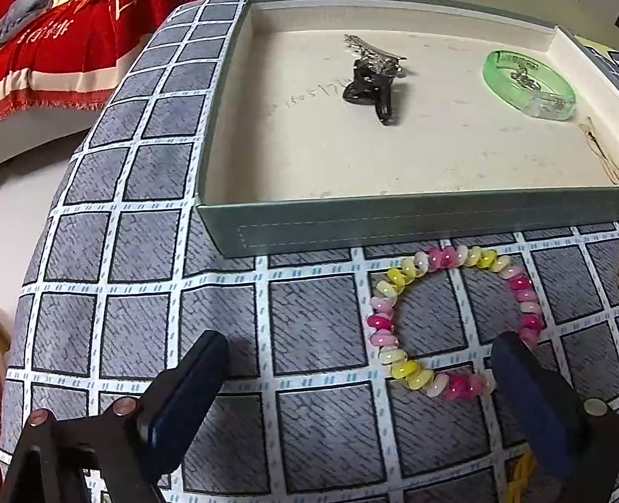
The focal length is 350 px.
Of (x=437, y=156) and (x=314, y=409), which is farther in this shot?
(x=437, y=156)

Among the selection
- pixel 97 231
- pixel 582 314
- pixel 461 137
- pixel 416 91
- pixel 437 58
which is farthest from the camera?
pixel 437 58

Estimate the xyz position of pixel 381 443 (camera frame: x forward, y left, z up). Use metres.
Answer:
(0.105, -0.023, -0.067)

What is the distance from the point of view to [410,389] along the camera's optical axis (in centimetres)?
11.4

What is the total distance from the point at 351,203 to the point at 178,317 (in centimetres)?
8.2

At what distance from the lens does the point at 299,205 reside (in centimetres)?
11.4

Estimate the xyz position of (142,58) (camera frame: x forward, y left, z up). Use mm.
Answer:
(232, 145, 155)

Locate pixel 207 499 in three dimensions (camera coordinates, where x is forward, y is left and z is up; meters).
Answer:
(0.097, 0.040, -0.088)

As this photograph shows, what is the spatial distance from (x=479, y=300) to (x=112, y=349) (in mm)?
155

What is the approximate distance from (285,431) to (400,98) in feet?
0.608

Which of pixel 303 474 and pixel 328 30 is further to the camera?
pixel 328 30

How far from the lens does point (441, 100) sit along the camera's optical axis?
18.9 cm

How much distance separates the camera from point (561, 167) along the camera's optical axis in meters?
0.161

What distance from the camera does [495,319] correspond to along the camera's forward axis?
0.124 metres

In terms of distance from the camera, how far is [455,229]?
13.4 centimetres

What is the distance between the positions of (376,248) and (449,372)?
0.059 meters

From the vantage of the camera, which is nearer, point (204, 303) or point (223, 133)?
point (204, 303)

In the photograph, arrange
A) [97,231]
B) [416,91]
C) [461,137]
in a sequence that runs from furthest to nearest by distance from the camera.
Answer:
1. [416,91]
2. [461,137]
3. [97,231]

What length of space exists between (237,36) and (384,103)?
0.354ft

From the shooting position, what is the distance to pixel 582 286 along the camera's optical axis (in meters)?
0.127

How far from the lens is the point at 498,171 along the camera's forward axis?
16.0cm

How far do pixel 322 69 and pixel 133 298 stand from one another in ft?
0.580

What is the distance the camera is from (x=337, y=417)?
0.364 feet
